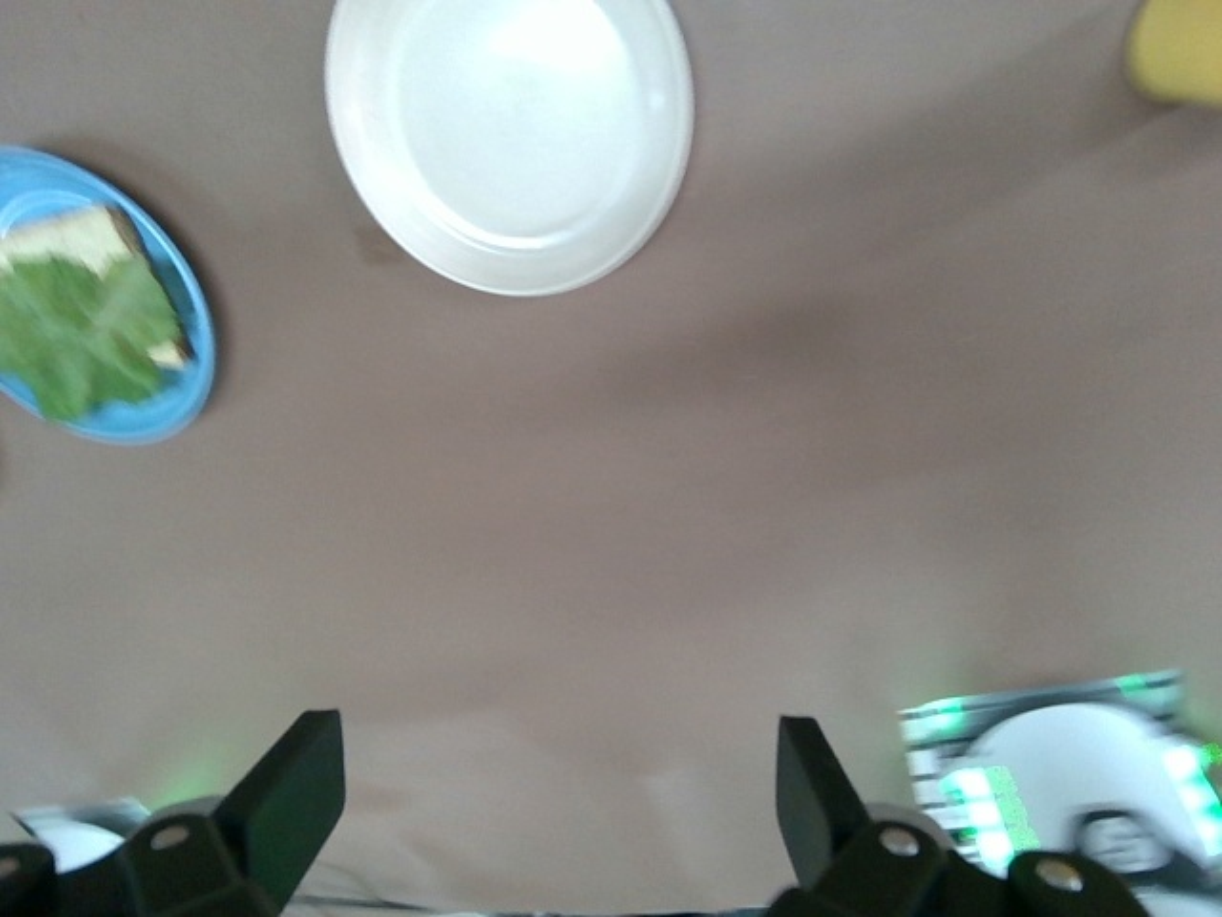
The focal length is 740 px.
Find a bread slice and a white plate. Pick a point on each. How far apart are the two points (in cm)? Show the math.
Bread slice: pixel (96, 237), depth ~ 47.2 cm
White plate: pixel (510, 132), depth ~ 41.9 cm
Difference in the image plane ~ 27.9 cm
Depth difference = 47.2 - 41.9 = 5.3 cm
Distance = sqrt(difference in the image plane**2 + depth difference**2) = sqrt(27.9**2 + 5.3**2) = 28.4 cm
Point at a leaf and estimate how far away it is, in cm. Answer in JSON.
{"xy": [79, 329], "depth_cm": 49.1}
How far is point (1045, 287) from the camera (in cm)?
42.7
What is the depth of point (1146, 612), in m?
0.533
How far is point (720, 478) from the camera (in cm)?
52.1
